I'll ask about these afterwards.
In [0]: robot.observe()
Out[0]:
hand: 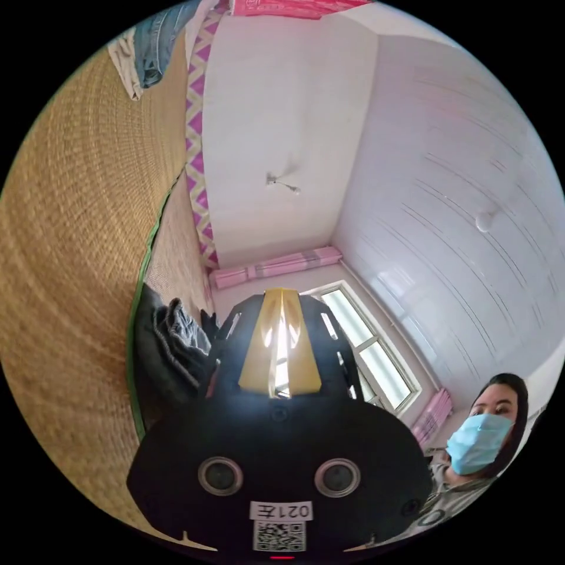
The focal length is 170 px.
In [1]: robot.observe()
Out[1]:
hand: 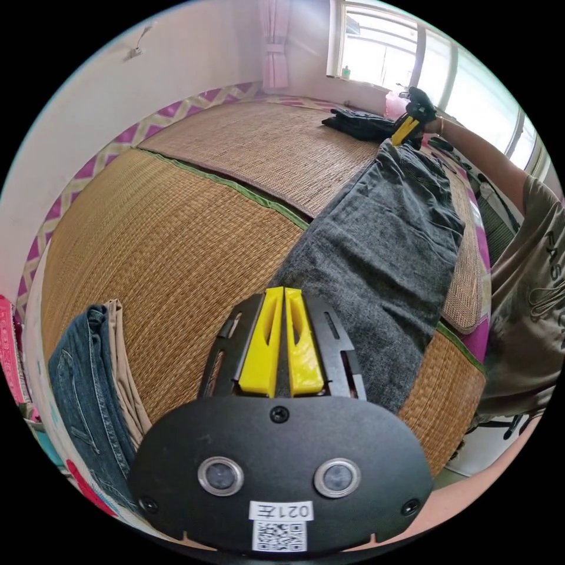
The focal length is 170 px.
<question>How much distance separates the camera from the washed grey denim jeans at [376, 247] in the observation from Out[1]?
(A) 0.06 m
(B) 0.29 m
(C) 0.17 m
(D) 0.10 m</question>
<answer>(B)</answer>
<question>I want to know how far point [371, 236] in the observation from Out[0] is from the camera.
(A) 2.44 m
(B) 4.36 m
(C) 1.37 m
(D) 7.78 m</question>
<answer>(A)</answer>
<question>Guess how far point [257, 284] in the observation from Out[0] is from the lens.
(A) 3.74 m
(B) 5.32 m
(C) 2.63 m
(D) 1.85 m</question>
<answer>(C)</answer>
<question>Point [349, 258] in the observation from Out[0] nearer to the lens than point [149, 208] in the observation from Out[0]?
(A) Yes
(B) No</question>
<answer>(B)</answer>
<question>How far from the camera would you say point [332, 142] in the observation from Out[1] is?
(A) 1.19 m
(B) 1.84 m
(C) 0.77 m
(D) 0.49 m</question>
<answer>(D)</answer>
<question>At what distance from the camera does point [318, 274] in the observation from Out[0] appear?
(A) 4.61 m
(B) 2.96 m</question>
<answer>(B)</answer>
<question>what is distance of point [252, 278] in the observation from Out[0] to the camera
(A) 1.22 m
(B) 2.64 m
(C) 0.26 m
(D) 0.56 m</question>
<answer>(B)</answer>
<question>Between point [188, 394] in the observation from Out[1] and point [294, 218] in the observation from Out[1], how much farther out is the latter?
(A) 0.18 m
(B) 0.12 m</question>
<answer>(B)</answer>
